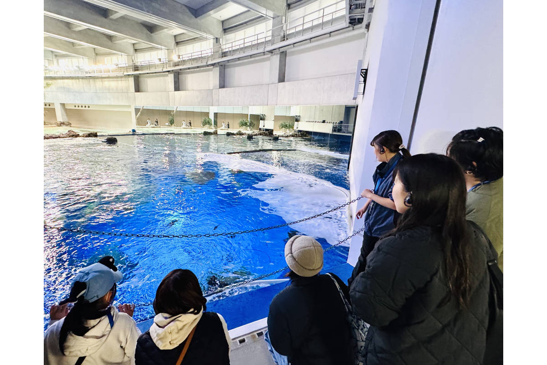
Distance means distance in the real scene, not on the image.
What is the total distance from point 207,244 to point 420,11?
4.53 m

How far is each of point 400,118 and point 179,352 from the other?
2880 mm

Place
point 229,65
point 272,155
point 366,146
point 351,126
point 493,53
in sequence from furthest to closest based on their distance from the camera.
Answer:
point 229,65 → point 272,155 → point 351,126 → point 366,146 → point 493,53

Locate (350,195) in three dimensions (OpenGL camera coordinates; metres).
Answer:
(2.15, -0.35, -6.48)

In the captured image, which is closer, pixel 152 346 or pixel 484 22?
pixel 152 346

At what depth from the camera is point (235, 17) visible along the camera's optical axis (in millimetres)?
15680

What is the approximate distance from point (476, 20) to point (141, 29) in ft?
72.3

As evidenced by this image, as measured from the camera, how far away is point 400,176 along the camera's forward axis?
0.92m

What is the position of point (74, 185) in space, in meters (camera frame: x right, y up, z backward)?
(-6.38, -0.08, -7.42)

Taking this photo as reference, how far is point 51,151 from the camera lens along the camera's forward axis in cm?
1182

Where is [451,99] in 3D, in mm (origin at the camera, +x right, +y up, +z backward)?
(1435, 669, -1875)

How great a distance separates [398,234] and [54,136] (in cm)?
2182

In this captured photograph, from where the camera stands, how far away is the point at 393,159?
1892 mm

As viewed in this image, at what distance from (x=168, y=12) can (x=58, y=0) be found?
618 centimetres

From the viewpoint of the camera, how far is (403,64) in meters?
2.56

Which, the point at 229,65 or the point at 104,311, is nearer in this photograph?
the point at 104,311

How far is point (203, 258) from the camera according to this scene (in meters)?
4.02

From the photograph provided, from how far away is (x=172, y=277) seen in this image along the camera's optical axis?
39.6 inches

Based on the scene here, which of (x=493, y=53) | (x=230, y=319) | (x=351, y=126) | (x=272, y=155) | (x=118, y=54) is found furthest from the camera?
(x=118, y=54)

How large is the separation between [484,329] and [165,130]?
991 inches

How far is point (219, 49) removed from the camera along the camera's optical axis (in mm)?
17047

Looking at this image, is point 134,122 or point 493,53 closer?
point 493,53

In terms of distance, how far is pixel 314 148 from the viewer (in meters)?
15.0
